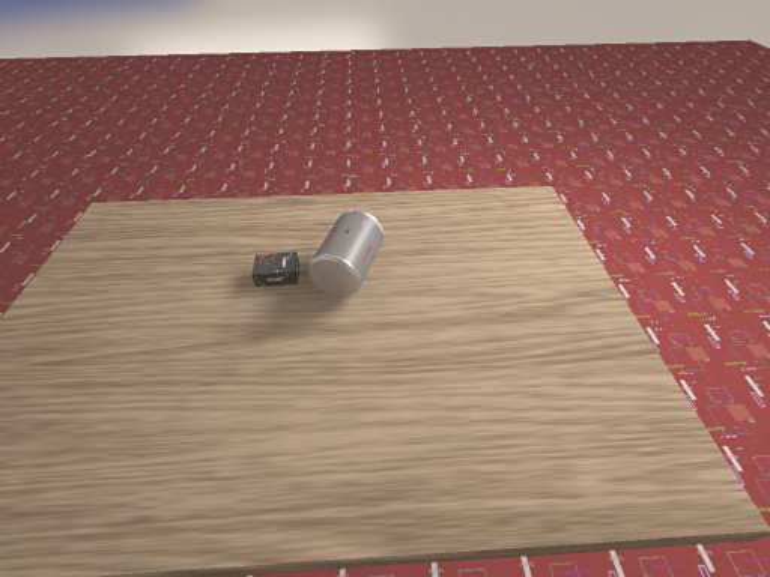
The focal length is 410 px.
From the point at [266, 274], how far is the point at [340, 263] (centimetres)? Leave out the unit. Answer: 11.9
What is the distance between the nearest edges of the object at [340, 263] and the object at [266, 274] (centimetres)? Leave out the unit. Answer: 2.6
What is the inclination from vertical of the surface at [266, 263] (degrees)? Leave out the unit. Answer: 90
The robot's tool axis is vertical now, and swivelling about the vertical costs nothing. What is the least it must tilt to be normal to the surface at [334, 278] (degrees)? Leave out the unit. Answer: 90
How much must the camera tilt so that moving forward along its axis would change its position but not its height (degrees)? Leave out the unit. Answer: 46
